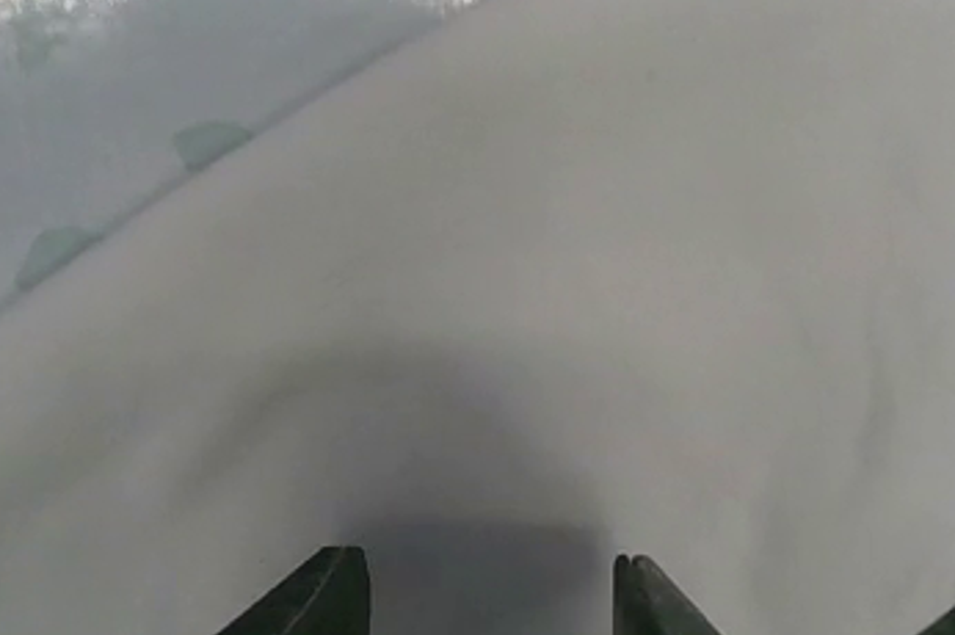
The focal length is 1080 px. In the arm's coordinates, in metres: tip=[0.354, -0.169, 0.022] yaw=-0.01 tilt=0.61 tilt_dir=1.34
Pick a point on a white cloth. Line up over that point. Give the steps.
White cloth: pixel (945, 169)
Spot straight below the gripper: (480, 547)
Gap right in the image ≈ 0.066 m
Gap up in the image ≈ 0.055 m
Image right, in the arm's axes = (cos(yaw), sin(yaw)) = (cos(-0.01), sin(-0.01)) = (1.000, -0.010)
Image up, in the arm's axes = (-sin(yaw), cos(yaw)) = (0.010, 1.000)
Move = gap right · image right + gap up · image up = 0.066 · (1.000, -0.010) + 0.055 · (0.010, 1.000) = (0.067, 0.054) m
Target = tip + move = (0.354, -0.169) + (0.067, 0.054) = (0.421, -0.115) m
Length of the move = √(0.067² + 0.054²) = 0.086 m
Lined up before the move (within 0.02 m)? 0.086 ≥ 0.02, so no
